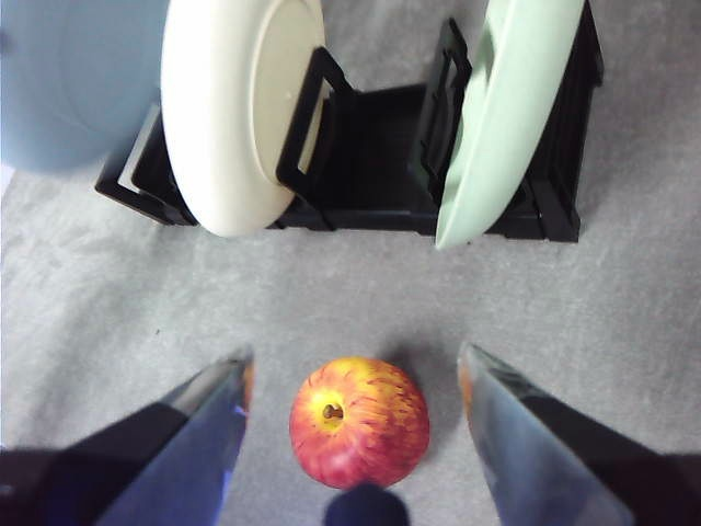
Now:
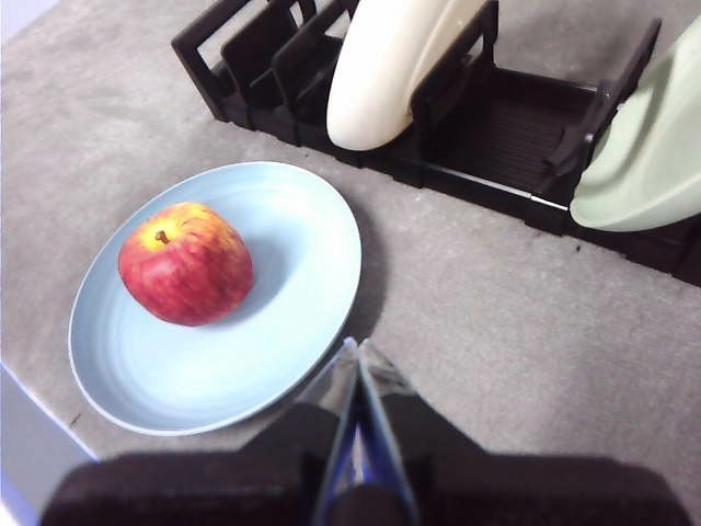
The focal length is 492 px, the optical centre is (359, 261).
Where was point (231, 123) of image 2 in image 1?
[176, 224]
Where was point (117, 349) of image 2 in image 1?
hidden
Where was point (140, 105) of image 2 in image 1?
[107, 234]
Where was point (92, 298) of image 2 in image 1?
hidden
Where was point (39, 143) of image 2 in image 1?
[47, 297]
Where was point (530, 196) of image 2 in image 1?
[410, 213]
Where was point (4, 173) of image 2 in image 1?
[31, 334]
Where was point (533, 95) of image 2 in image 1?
[397, 105]
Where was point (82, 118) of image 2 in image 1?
[70, 263]
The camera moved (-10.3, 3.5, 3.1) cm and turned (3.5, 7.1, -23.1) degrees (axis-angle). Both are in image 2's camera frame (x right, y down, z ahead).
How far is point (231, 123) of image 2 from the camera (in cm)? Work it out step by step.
Match in image 1: (176, 224)
Lens distortion: small
Corrected for the turn = (176, 224) rotated by (-3.5, -7.1, 23.1) degrees = (131, 168)
Parallax in x = 131 - 231 = -100 px
Pixels from centre = 131 - 359 = -228 px
Depth = (focal length · move right - pixels from centre · move ahead) / parallax = (492 · (-10.3) - (-228) · 3.1) / (-100) = (-5067.6 - (-706.8)) / (-100) = -4360.8 / (-100) = 43.6 cm
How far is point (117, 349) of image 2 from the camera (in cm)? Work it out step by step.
Match in image 1: hidden, so can't triangulate
Estimated depth ≈ 32.4 cm
